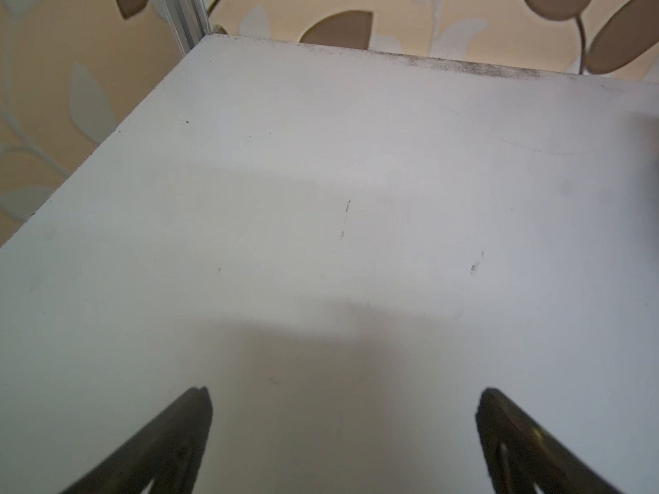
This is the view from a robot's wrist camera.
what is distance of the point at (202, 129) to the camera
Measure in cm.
Approx. 25.9 centimeters
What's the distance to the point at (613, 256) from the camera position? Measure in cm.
Approx. 17.8 centimeters
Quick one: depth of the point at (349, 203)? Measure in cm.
Approx. 20.9 centimeters
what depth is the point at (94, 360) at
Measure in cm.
Approx. 15.5 centimeters
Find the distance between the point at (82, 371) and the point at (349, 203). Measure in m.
Approx. 0.180 meters
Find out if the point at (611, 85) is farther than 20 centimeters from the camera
Yep
